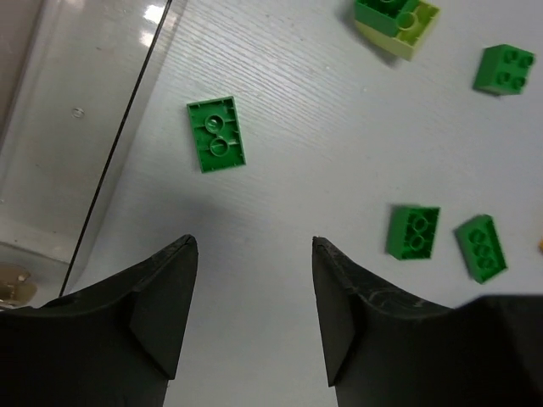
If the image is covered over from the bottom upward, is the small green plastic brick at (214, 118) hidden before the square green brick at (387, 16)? yes
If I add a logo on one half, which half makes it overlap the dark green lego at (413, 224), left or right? right
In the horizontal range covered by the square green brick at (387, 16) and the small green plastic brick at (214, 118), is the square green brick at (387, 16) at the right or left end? right
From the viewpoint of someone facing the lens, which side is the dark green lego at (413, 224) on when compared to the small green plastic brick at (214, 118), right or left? left
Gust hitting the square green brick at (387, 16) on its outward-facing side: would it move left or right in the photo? left
